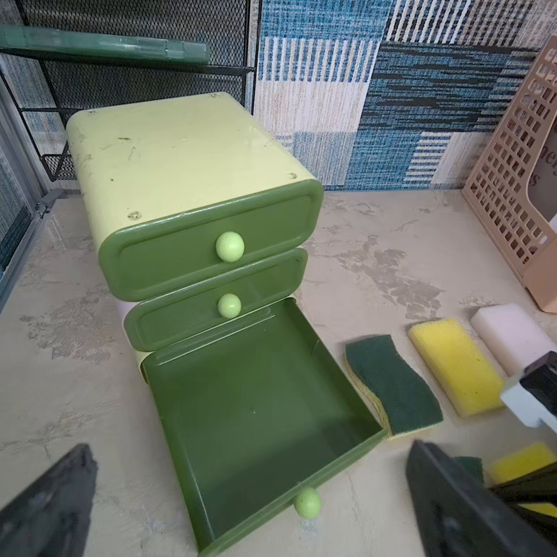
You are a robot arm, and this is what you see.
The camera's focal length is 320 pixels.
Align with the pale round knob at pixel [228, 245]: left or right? Left
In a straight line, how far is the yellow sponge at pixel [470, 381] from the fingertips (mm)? 397mm
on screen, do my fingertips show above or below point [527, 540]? Above
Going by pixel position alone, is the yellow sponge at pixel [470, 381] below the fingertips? No
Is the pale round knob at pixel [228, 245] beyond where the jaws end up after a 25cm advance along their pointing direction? No
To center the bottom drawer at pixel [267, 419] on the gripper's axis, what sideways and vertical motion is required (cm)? Right: 1.1cm, then down: 20.9cm
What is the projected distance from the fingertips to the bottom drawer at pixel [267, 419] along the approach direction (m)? 0.195m
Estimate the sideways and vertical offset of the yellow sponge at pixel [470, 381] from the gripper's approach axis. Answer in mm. Right: 259mm, then down: 191mm
